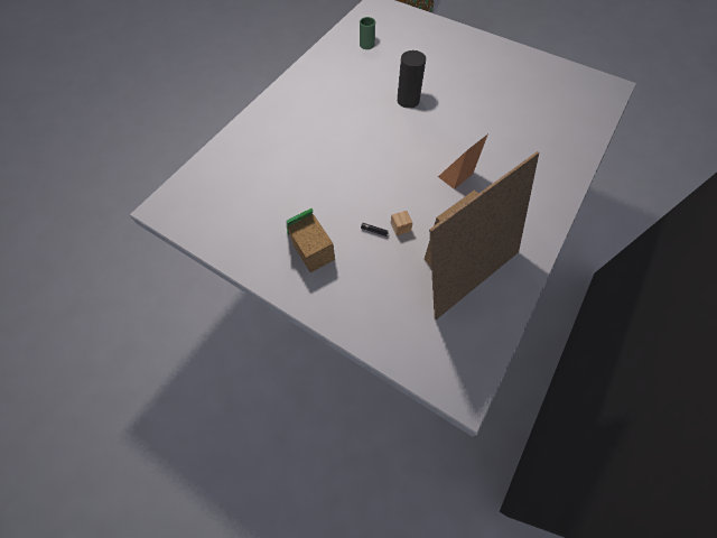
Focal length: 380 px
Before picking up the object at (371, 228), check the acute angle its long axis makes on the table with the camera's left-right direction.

Approximately 21 degrees

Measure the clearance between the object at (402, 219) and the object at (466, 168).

Approximately 105 millimetres

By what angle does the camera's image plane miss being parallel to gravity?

Approximately 63 degrees

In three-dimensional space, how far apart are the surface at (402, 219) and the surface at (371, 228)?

Approximately 52 millimetres

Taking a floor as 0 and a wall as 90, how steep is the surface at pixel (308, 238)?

Approximately 0 degrees

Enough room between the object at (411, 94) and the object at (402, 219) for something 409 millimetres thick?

No

